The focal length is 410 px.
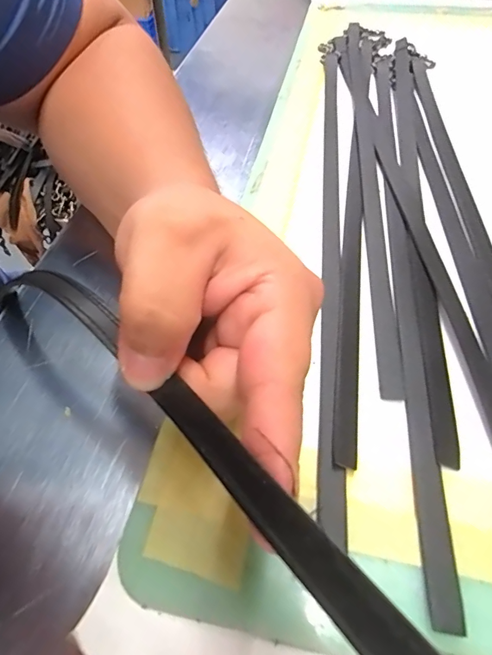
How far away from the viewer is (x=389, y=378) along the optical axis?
21.0cm

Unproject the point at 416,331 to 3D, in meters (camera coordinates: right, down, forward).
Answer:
(0.093, 0.002, 0.226)

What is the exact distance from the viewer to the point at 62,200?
28.25 inches

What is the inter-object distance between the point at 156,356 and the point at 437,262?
0.196m

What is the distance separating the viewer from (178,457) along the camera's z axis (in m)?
0.188

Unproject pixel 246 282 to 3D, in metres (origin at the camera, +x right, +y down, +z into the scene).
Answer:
(0.000, -0.016, 0.147)

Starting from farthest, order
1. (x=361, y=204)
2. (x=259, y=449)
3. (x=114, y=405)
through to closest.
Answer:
(x=361, y=204)
(x=114, y=405)
(x=259, y=449)

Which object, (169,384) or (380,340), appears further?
(380,340)

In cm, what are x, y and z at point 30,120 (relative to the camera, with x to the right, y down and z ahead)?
(-15.9, -15.3, 30.5)

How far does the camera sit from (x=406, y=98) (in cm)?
38.8

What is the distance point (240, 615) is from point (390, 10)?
0.681 m

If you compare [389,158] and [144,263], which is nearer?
[144,263]

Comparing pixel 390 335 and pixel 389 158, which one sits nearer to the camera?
pixel 390 335

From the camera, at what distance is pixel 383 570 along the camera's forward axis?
16.1 centimetres

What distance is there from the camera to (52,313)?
0.872ft

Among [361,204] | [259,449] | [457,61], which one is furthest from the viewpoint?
[457,61]

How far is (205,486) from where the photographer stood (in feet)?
0.592

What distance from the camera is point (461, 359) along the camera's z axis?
216 mm

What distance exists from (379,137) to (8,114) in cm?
28.5

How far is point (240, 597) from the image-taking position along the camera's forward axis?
15.6 cm

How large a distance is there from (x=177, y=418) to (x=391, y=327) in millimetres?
142

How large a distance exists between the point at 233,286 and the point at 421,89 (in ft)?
1.198

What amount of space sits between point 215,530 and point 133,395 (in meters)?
0.127
